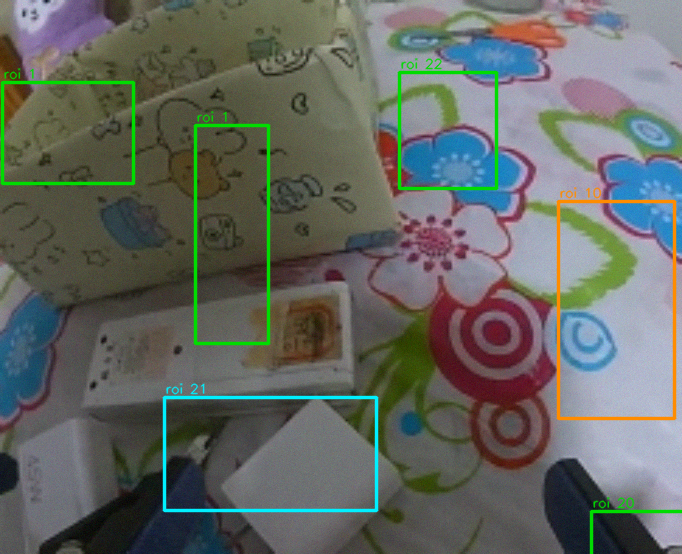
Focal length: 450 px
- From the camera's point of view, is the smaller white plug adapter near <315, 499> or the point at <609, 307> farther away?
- the point at <609, 307>
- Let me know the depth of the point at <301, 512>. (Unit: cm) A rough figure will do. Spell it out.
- twelve centimetres
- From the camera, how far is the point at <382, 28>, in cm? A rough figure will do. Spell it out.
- thirty-six centimetres
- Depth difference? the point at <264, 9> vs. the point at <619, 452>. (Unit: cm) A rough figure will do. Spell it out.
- eleven centimetres
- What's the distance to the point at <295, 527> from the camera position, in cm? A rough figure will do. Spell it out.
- twelve centimetres
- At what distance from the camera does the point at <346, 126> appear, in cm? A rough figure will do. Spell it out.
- fifteen centimetres
